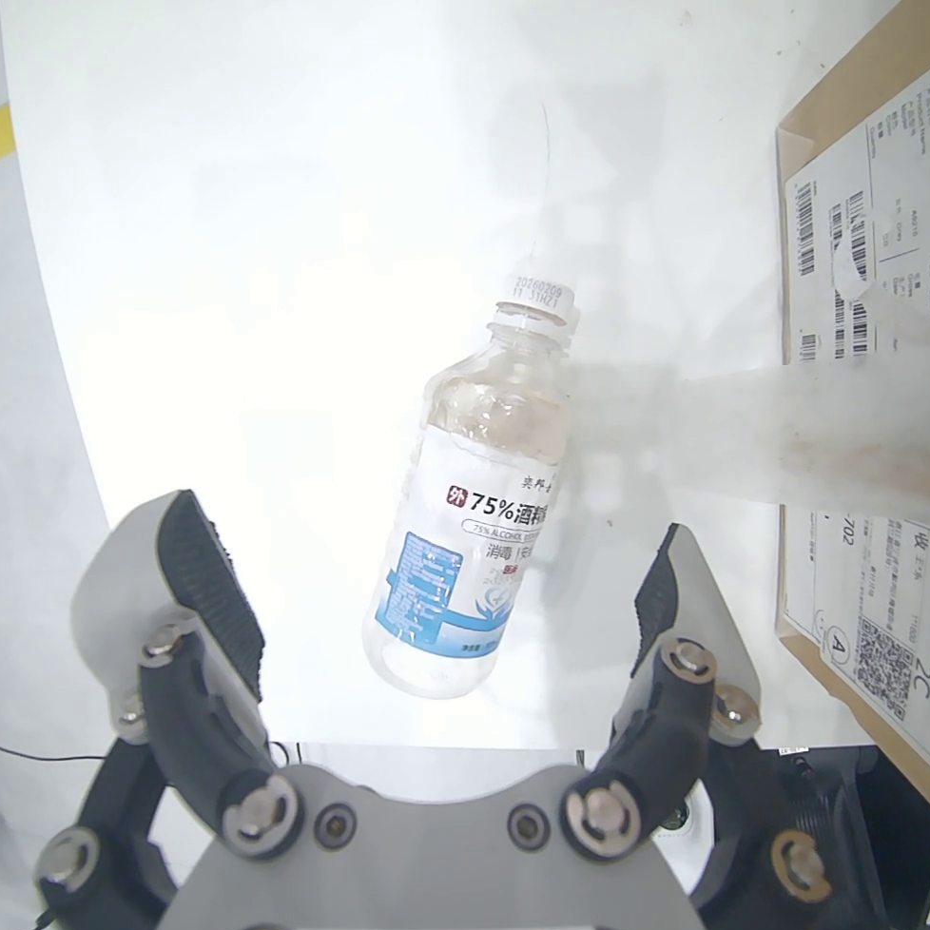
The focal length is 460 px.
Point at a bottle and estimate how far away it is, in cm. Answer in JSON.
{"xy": [480, 486], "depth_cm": 17.0}
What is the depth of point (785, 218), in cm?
17.9
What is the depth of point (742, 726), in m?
0.082
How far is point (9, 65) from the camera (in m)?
0.214
